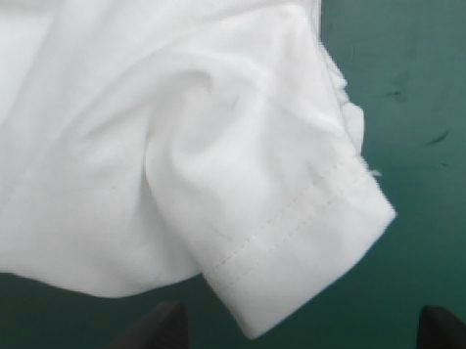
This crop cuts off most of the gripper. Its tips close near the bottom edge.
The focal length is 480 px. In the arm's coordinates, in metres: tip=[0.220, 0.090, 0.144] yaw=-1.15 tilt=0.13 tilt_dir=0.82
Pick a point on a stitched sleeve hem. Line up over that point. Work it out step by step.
Stitched sleeve hem: pixel (307, 244)
Going straight down, the gripper lands at: (304, 312)
Gap right in the image ~ 0.001 m
Gap up in the image ~ 0.019 m
Image right, in the arm's axes = (cos(yaw), sin(yaw)) = (cos(-1.15), sin(-1.15)) = (0.408, -0.913)
Image up, in the arm's axes = (-sin(yaw), cos(yaw)) = (0.913, 0.408)
Move = gap right * image right + gap up * image up = 0.001 * (0.408, -0.913) + 0.019 * (0.913, 0.408) = (0.018, 0.007) m
Goal = tip + move = (0.220, 0.090) + (0.018, 0.007) = (0.238, 0.097) m
Distance to move = sqrt(0.018**2 + 0.007**2) = 0.019 m
Lined up before the move (within 0.02 m)? 0.019 < 0.02, so yes
